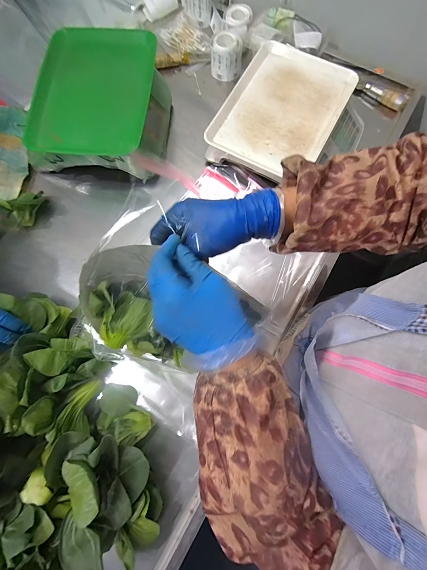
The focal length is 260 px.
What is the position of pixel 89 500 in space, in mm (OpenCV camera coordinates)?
(-163, 283, 343)

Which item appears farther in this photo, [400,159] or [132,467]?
[132,467]

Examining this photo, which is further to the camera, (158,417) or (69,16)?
(69,16)

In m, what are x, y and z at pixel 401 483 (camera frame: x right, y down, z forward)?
(0.113, 0.119, 0.157)

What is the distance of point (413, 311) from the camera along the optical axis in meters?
0.214

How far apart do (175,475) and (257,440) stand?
33.2 centimetres

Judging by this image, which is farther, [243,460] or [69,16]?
[69,16]

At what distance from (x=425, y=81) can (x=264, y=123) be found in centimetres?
39.3

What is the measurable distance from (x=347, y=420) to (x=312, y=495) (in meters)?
0.086

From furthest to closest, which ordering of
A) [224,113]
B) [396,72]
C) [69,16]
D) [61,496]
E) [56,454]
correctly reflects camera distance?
[69,16] > [396,72] > [224,113] > [61,496] > [56,454]

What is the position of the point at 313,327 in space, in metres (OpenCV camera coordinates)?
(0.152, 0.064, 0.394)

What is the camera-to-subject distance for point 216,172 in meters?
0.561

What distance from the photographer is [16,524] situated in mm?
367

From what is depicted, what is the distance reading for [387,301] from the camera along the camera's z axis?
24.7 cm

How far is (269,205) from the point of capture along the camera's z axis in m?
0.255

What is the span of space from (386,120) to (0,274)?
93.7cm

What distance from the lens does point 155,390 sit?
0.475 meters

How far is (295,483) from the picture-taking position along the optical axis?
22.1 centimetres

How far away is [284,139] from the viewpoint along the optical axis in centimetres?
49.9

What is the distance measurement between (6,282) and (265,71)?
2.233ft

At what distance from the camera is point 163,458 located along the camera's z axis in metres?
0.456

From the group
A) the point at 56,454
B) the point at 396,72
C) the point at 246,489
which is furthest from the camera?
the point at 396,72

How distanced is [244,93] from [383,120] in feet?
1.211
